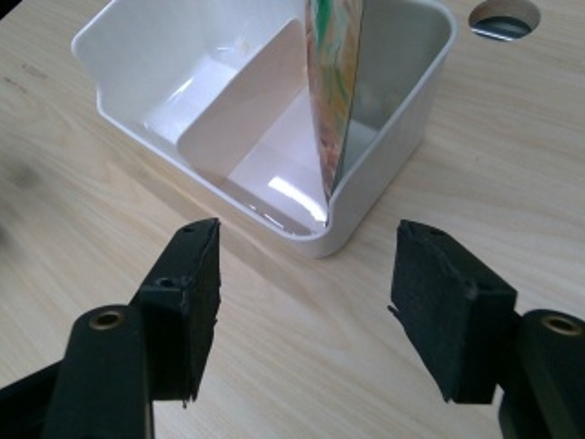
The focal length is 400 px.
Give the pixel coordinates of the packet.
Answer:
(337, 83)

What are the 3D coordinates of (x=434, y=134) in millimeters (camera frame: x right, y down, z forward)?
(99, -60, 286)

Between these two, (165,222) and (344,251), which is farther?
(165,222)

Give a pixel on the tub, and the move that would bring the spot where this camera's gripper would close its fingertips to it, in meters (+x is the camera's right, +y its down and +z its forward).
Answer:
(388, 138), offset (0.046, -0.047, 0.088)

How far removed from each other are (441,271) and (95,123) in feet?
1.229

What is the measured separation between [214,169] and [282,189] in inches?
2.02

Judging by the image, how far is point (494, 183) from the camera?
0.261 meters

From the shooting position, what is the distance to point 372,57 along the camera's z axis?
26.6cm

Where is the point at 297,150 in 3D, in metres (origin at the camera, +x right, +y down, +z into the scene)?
(0.003, -0.052, 0.302)

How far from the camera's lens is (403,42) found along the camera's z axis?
0.794ft

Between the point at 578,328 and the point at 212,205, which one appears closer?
the point at 578,328

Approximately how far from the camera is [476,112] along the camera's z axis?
28.7 cm

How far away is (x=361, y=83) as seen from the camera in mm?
288

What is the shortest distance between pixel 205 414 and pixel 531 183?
246mm

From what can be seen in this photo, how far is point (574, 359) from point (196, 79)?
1.175 feet

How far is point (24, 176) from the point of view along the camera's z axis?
35.8cm

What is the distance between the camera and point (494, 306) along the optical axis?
0.230 ft

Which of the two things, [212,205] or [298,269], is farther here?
[212,205]

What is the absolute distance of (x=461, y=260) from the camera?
0.265 feet
